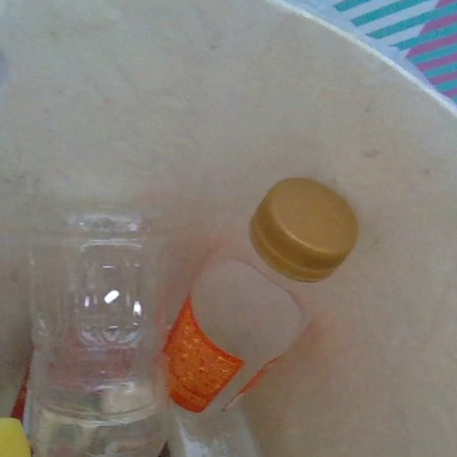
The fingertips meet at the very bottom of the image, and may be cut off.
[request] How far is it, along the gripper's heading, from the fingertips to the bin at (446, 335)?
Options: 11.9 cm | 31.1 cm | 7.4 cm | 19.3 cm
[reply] 7.4 cm
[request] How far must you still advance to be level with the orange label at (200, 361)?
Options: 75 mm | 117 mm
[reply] 117 mm
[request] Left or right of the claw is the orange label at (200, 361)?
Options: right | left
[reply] left
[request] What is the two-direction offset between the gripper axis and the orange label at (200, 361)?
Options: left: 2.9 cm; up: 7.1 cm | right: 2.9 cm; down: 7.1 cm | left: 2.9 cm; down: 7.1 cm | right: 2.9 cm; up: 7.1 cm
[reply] left: 2.9 cm; down: 7.1 cm
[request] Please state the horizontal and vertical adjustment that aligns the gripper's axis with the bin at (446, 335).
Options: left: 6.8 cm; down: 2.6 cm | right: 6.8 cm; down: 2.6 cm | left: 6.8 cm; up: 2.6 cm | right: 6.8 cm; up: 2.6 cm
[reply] right: 6.8 cm; down: 2.6 cm
